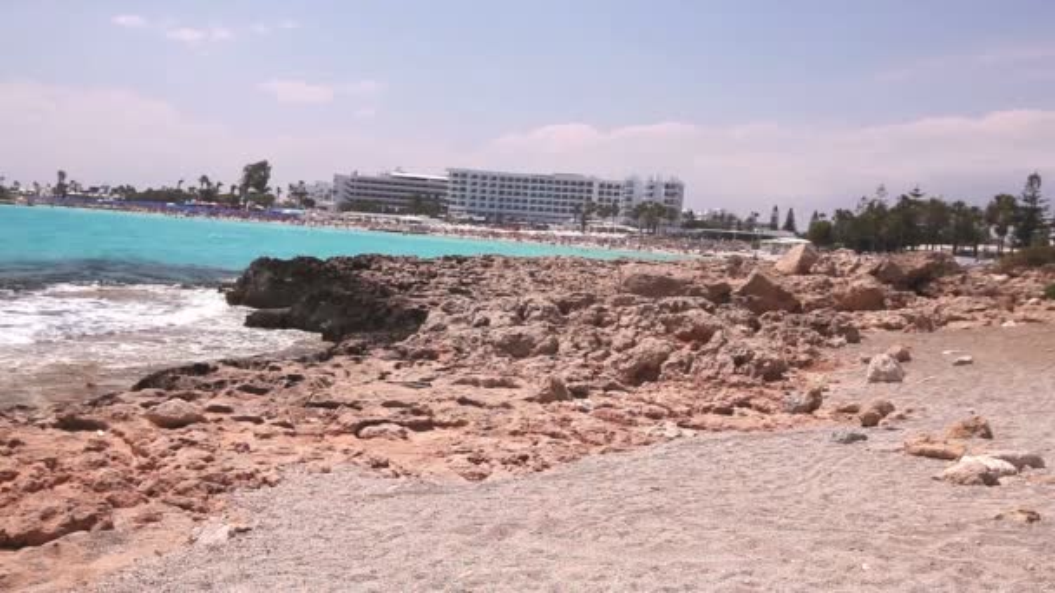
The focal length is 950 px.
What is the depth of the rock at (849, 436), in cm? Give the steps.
Opposite edges: (831, 438), (867, 435)
Real size ≈ 35.8 cm
Size in pixels = √((867 - 831)² + (438 - 435)²) = 36 px
Depth = focal length · real size / size in pixels = 950 · 35.8 / 36 = 944.7 cm
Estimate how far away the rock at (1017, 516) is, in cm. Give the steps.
Opposite edges: (994, 514), (1042, 520)
Real size ≈ 31.5 cm
Size in pixels = √((1042 - 994)² + (520 - 514)²) = 48 px
Depth = focal length · real size / size in pixels = 950 · 31.5 / 48 = 623.4 cm
